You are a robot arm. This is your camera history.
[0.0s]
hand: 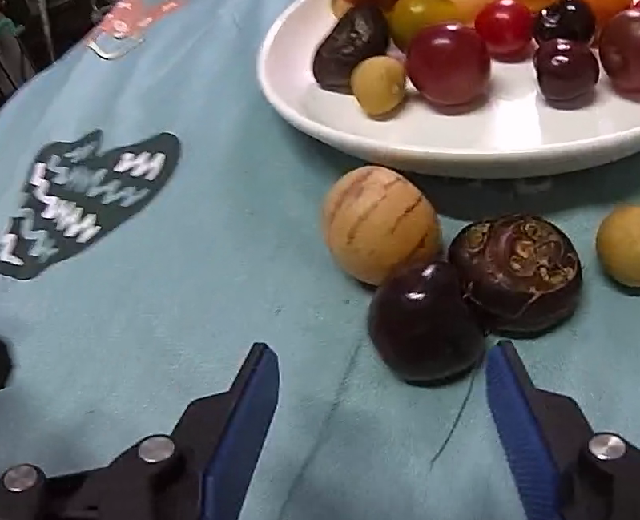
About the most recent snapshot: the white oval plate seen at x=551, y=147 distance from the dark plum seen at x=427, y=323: 2.8 in
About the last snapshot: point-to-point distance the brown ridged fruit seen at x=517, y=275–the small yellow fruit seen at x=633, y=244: 1.6 in
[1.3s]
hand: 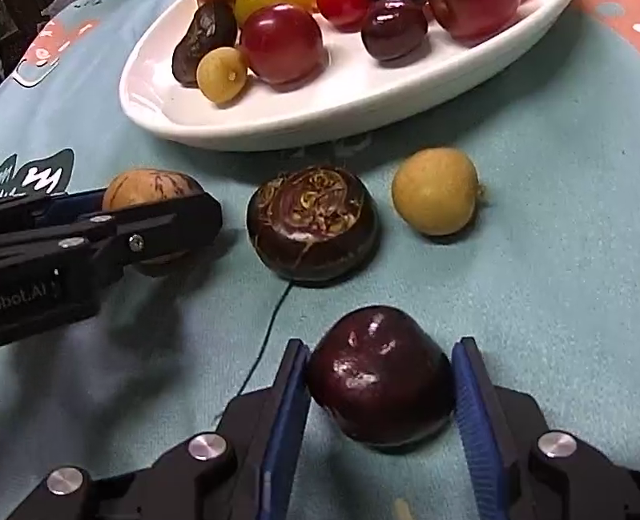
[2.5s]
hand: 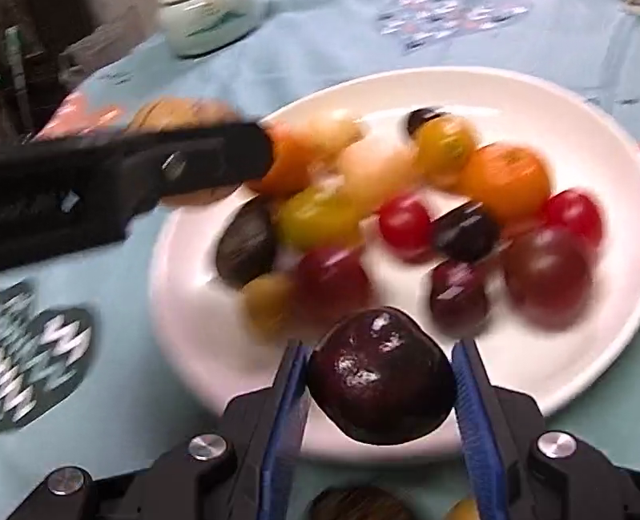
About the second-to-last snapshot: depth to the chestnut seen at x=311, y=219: 5.9 in
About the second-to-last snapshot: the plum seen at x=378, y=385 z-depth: 4.2 in
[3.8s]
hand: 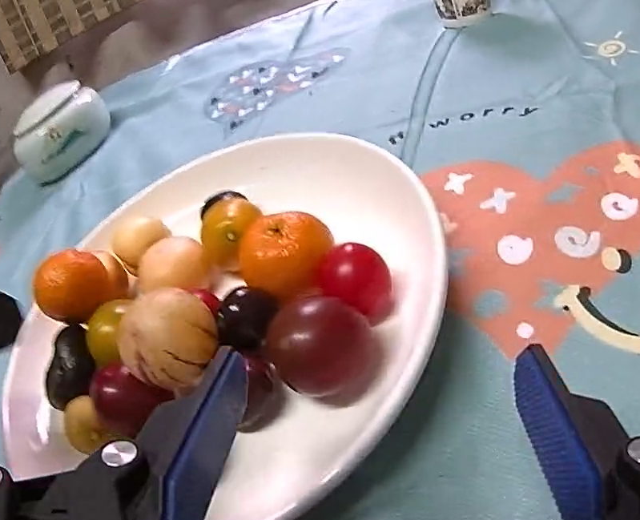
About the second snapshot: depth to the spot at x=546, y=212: 5.6 in
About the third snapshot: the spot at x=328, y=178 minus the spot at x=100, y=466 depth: 3.0 in
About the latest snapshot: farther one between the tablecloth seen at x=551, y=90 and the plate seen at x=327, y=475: the tablecloth
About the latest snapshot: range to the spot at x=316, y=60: 18.9 in
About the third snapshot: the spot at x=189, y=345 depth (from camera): 8.6 in
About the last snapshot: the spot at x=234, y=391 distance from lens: 4.4 in
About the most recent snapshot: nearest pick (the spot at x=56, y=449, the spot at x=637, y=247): the spot at x=637, y=247
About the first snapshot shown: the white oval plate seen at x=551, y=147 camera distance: 5.6 in
